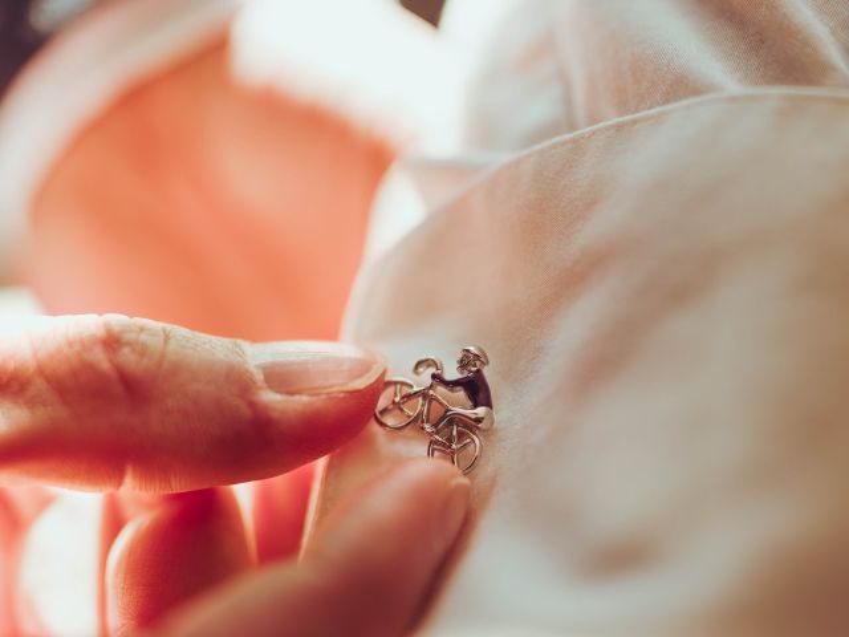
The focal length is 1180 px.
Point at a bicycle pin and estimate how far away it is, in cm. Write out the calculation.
Position in the image: (445, 414)
Edge pixels: (381, 396), (492, 416)
Apparent size = √((492 - 381)² + (416 - 396)²) = 113 px
Actual size ≈ 1.2 cm
Distance = focal length · actual size / apparent size = 1180 · 1.2 / 113 = 12.5 cm
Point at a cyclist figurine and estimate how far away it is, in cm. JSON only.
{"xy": [470, 389], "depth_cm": 12.0}
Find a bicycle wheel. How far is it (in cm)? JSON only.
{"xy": [458, 447], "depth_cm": 11.9}
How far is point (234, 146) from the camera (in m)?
0.17
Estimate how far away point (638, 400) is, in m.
0.11
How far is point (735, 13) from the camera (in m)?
0.12
